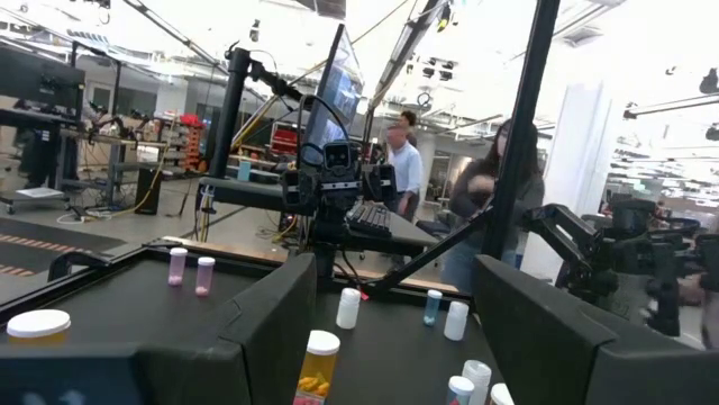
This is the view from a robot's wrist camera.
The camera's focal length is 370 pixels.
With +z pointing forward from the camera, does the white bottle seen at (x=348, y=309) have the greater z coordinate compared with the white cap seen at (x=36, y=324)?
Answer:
yes
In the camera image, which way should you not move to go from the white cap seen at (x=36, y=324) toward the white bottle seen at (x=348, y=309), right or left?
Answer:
left
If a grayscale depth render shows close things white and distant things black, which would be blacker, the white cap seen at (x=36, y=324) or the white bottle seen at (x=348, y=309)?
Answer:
the white bottle
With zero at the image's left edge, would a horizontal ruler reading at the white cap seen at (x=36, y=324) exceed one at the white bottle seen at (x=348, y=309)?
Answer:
no
